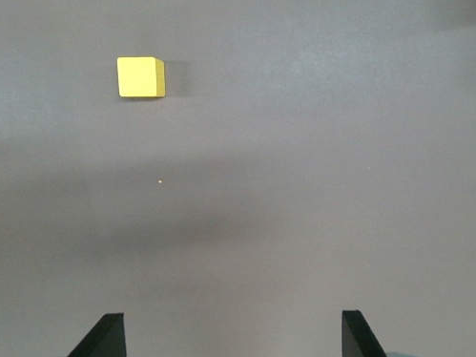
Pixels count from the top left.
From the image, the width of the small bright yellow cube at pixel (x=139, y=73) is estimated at 0.059 m.
